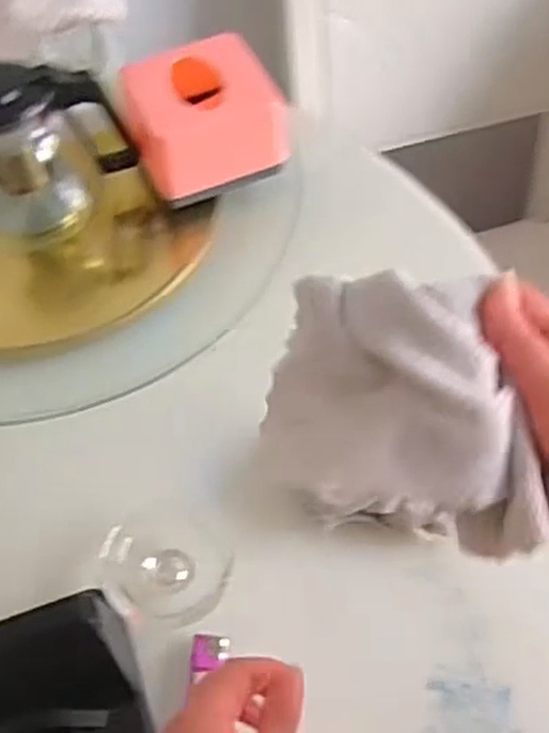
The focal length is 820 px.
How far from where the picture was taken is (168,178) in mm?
686

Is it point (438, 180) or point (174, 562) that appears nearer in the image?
point (174, 562)

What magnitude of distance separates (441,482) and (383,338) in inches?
2.41

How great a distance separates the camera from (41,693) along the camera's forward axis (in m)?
0.476

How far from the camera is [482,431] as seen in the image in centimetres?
31.8

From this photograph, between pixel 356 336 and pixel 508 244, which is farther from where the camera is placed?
pixel 508 244

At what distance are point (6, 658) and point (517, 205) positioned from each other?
0.974 m

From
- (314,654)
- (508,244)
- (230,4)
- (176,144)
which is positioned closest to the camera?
(314,654)

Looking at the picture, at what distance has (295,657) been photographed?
1.683 ft

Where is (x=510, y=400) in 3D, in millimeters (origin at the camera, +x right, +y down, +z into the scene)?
(92, 13, 325)

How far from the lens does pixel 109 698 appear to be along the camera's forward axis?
1.588 feet

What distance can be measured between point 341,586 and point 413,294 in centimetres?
26.5

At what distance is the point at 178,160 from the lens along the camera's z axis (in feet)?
2.244

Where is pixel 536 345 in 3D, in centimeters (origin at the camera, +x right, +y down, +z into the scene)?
(10.4, -0.8, 33.0)

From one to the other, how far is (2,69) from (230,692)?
47.4cm

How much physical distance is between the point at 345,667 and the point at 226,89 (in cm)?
46.4

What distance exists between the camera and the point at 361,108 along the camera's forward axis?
981 mm

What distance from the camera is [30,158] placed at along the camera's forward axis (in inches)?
26.07

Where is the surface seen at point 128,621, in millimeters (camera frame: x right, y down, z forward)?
(-93, 162, 516)

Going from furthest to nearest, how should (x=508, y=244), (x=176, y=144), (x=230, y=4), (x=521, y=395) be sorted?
(x=508, y=244) > (x=230, y=4) > (x=176, y=144) > (x=521, y=395)

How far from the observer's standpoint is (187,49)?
70.9 centimetres

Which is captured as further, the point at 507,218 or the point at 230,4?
the point at 507,218

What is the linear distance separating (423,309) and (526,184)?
36.77 inches
